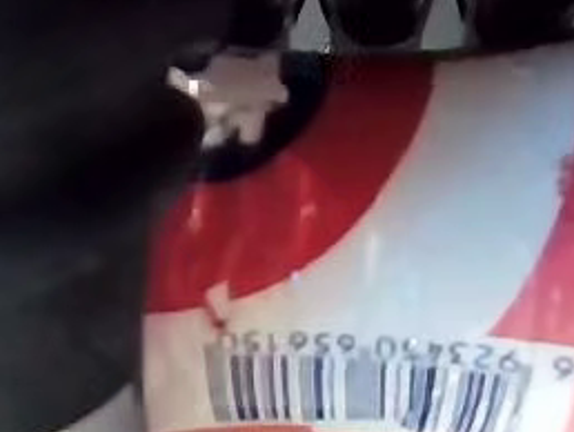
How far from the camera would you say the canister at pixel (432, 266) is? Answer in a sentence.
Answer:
That's 8.2 cm.
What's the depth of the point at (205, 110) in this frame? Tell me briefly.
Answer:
Around 8.6 cm.
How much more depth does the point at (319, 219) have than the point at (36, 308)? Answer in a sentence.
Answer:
The gap is 2.6 cm.
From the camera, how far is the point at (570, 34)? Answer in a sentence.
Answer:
I'd estimate 9.2 cm.
